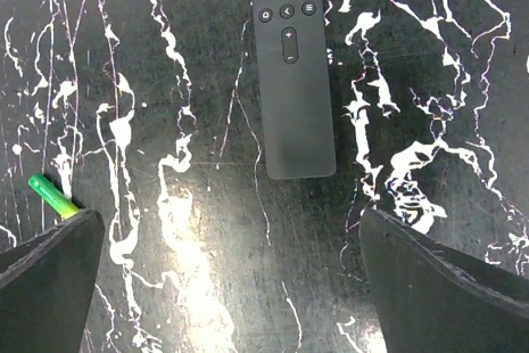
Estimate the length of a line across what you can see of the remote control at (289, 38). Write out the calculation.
True size ≈ 3.6 cm
Edges: (256, 41), (323, 36)
Size in the image = √((323 − 256)² + (41 − 36)²) = 67 px
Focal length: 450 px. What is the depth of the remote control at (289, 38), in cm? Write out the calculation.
Distance = focal length × true size ÷ size in the image = 450 × 3.6 ÷ 67 = 24.2 cm
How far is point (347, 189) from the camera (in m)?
0.25
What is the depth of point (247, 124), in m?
0.26
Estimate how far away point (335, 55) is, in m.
0.25
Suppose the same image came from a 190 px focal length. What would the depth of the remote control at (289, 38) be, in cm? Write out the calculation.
Distance = focal length × true size ÷ size in the image = 190 × 3.6 ÷ 67 = 10.2 cm
